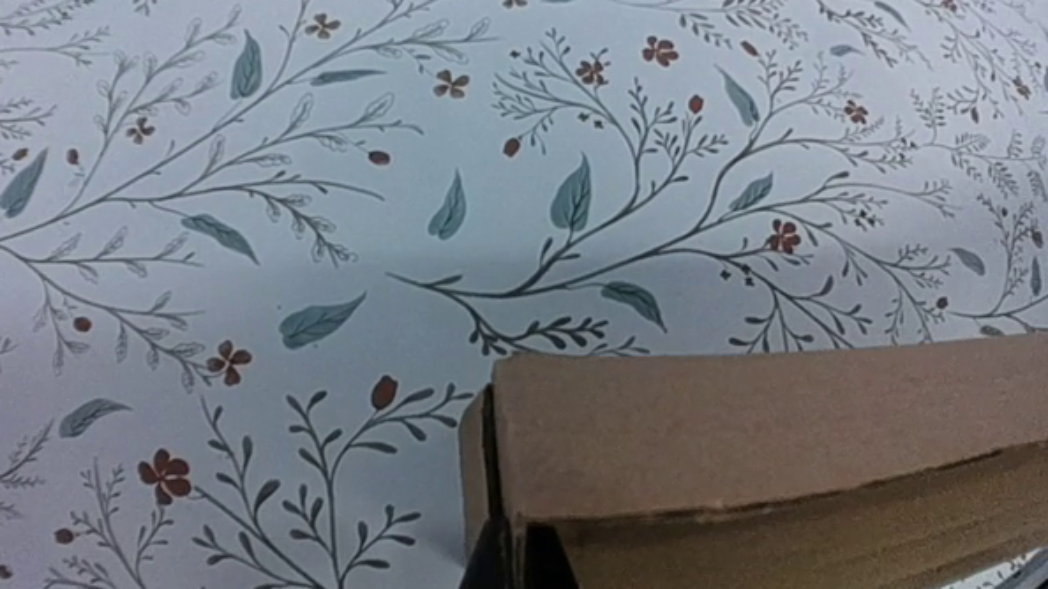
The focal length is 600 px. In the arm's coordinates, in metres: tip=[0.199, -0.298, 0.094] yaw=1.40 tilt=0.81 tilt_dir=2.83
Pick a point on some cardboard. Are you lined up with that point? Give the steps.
Cardboard: at (731, 499)
Where the gripper would land if it went straight down: (475, 502)
Offset right in the image ≈ 0.023 m
Offset up in the image ≈ 0.009 m
Image right, in the arm's axes = (cos(yaw), sin(yaw)) = (cos(1.40), sin(1.40)) = (0.170, 0.985)
Image up, in the arm's axes = (-sin(yaw), cos(yaw)) = (-0.985, 0.170)
Move = offset right × image right + offset up × image up = 0.023 × (0.170, 0.985) + 0.009 × (-0.985, 0.170) = (-0.005, 0.024) m
Goal = tip + move = (0.199, -0.298) + (-0.005, 0.024) = (0.194, -0.274) m
Distance to move = √((-0.005)² + 0.024²) = 0.025 m
Lined up (within 0.02 m)? 0.025 ≥ 0.02, so no
